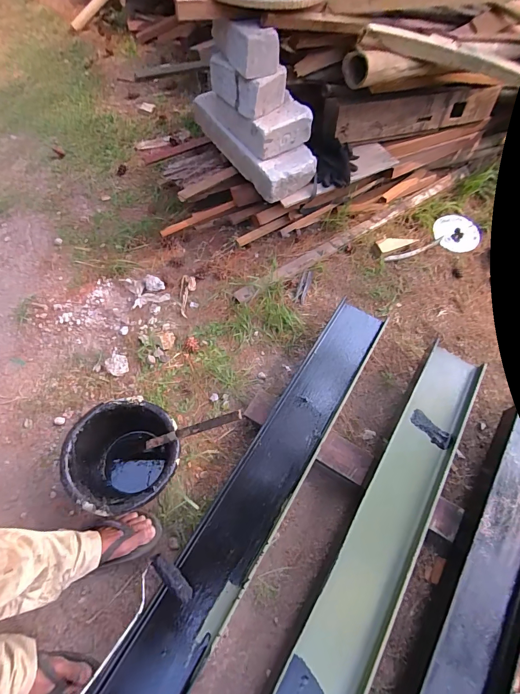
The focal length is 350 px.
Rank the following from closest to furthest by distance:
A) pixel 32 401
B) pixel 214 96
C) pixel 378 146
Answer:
pixel 32 401
pixel 214 96
pixel 378 146

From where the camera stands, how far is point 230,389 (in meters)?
1.04

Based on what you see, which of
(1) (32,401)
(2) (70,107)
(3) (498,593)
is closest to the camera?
(3) (498,593)

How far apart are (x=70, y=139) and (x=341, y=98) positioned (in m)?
1.22

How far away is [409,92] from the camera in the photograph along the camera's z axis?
1264 millimetres

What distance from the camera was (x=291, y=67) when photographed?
1257mm

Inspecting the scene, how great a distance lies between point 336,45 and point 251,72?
0.39 meters

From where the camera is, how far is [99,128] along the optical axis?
1.64 meters

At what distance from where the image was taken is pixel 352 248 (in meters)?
1.36

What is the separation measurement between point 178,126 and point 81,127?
45.3 cm

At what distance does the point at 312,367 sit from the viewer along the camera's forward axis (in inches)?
39.20

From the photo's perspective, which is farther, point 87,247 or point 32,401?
point 87,247

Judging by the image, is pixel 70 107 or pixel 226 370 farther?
pixel 70 107

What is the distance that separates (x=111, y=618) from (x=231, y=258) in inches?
42.64

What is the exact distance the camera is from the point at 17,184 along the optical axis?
1.48 m

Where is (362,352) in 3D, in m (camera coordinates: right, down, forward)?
(0.303, 0.015, 1.027)

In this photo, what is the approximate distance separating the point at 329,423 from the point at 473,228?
117.6 centimetres

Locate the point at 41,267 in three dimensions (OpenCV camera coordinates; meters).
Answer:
(-0.766, -0.279, 1.222)

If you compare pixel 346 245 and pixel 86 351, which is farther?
pixel 346 245

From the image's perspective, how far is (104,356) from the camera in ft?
3.46

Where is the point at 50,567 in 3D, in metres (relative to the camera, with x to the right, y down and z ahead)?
(-0.402, 0.424, 0.672)

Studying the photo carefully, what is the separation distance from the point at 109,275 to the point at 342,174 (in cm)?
90.2

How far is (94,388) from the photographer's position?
3.301ft
